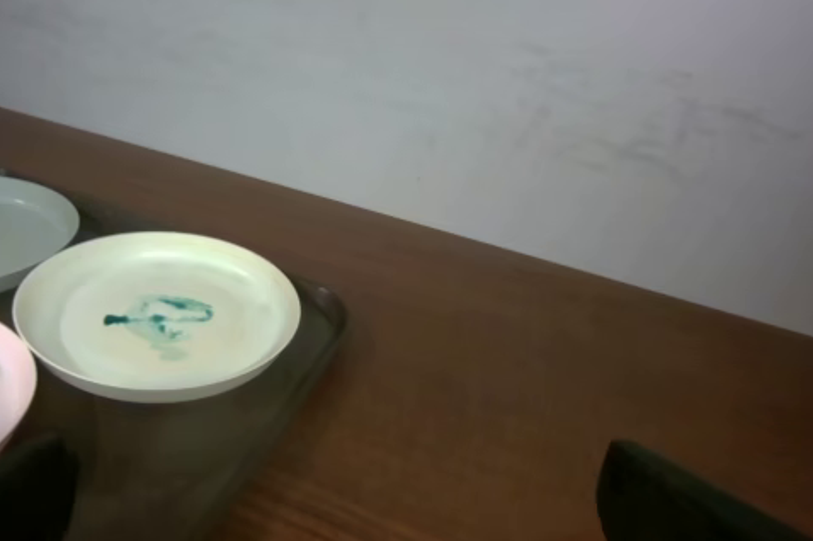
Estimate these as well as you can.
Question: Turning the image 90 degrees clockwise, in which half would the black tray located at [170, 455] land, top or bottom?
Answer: top

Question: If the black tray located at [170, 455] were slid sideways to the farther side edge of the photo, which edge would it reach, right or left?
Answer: right

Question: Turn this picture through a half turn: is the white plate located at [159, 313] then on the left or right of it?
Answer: right

